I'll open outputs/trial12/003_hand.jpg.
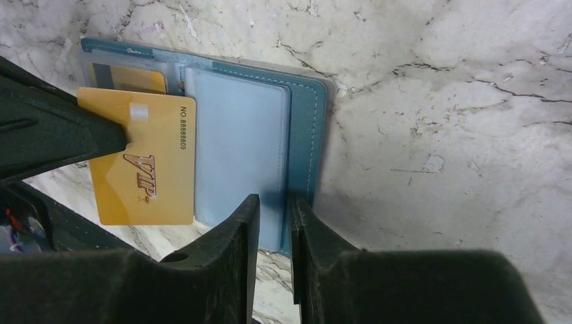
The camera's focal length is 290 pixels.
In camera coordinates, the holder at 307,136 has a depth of 13.1 centimetres.
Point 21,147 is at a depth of 13.1 centimetres.
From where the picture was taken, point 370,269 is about 3.3 centimetres away.
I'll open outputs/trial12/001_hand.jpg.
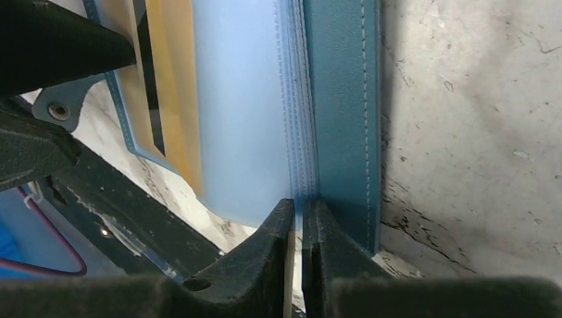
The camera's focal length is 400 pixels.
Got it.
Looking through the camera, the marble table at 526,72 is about 8.7 centimetres away.
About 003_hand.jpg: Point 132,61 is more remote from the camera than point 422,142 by 4.2 centimetres.
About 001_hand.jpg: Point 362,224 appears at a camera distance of 13.7 centimetres.
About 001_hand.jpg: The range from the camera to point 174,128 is 17.5 centimetres.
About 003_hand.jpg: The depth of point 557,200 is 10.2 centimetres.
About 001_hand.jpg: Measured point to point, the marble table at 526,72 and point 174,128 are 13.5 centimetres apart.
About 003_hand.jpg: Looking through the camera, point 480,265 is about 3.3 centimetres away.
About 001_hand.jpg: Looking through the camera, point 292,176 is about 14.1 centimetres away.
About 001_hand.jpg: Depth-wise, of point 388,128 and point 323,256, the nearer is point 323,256.
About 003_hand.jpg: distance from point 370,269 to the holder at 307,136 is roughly 10.1 centimetres
